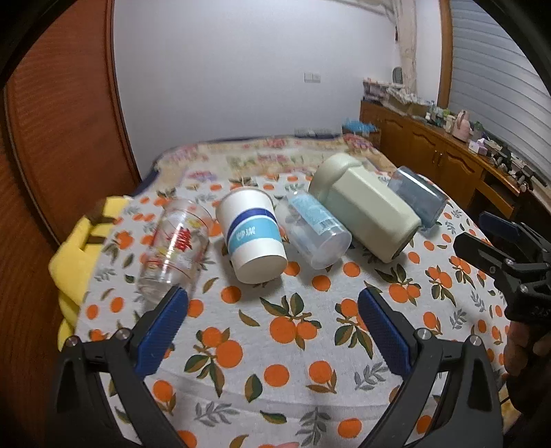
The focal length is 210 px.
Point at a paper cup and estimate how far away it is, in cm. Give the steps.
Pixel: (245, 216)
Edge pixels: (237, 188), (266, 281)
Size in the image = sqrt((266 - 237)^2 + (281 - 188)^2) = 97 px
Physical size: about 10.3 cm
Depth = focal length * physical size / size in the image = 210 * 10.3 / 97 = 22.3 cm
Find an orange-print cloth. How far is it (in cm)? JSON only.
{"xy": [280, 361], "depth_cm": 15.7}
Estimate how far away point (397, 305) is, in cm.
19.2
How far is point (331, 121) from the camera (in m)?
2.060
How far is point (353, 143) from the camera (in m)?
1.265
